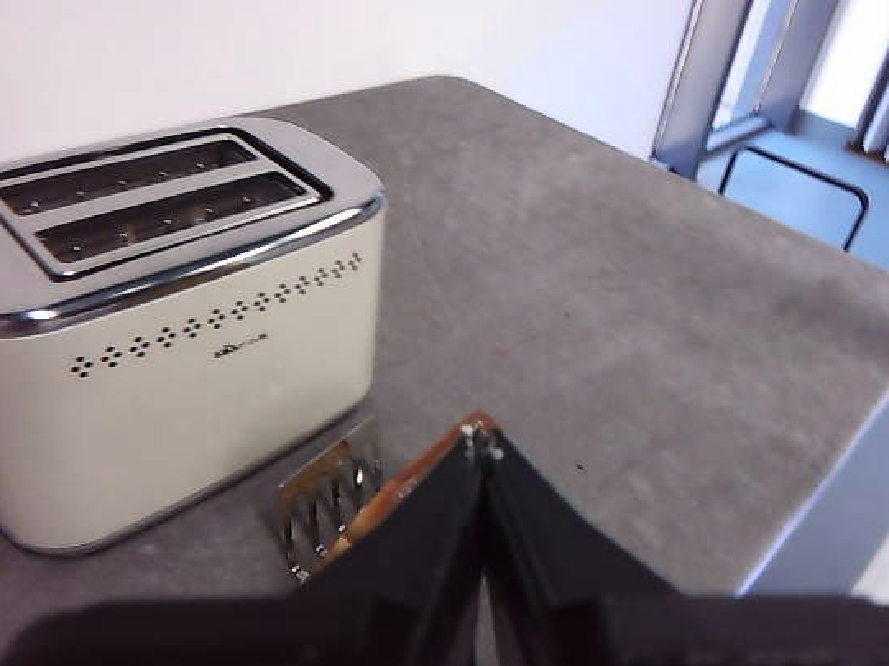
How far forward is the toaster at (176, 336), measured from the fingertips along where the gripper points? No need to be exact. Tell me briefly. Answer: 0.23 m ahead.
How far forward is the rack at (326, 505), measured from the fingertips along where the gripper points? No need to be exact. Tell me briefly. Answer: 0.29 m ahead.
In the end effector's frame, what is the left/right and up/down move toward the rack at (326, 505)? No need to be exact. Tell me briefly. Answer: You'd go 0.10 m to the left and 0.22 m down.
What is the lateral distance, with direction, from the gripper tips to the toaster at (176, 336)? No need to be exact. Tell me briefly. Answer: That's 0.15 m to the left.
